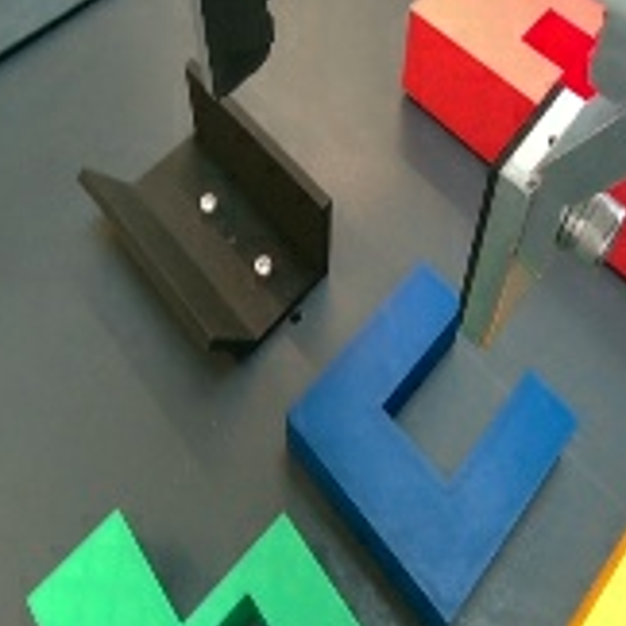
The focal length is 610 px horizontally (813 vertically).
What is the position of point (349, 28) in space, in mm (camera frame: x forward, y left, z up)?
(450, -28, 161)

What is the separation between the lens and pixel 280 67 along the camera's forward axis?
1.419 feet

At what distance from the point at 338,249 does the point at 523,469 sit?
0.481 ft

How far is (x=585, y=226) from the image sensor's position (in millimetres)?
118

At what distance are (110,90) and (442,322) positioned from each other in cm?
26.9

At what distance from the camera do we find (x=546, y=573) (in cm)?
28.4

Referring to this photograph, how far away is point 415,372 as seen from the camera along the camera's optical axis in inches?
12.00

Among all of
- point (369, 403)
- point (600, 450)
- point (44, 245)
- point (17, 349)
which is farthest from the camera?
point (44, 245)

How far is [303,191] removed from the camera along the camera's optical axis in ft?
1.052

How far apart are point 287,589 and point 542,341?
17.9 centimetres

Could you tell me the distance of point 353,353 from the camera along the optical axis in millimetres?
300

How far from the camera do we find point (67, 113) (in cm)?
41.4

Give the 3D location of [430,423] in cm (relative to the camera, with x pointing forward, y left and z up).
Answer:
(31.6, -6.2, -4.3)

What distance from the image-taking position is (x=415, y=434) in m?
0.314

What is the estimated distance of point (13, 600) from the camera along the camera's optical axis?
11.05 inches

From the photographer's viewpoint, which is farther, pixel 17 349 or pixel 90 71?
pixel 90 71

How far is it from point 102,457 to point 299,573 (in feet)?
0.390

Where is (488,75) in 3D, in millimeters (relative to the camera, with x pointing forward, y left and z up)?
(356, -105, 107)

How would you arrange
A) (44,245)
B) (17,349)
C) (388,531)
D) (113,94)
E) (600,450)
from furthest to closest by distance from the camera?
(113,94), (44,245), (17,349), (600,450), (388,531)

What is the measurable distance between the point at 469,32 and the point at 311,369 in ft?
0.603

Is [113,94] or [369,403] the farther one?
[113,94]

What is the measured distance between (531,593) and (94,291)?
0.263m

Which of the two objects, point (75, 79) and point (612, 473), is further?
point (75, 79)
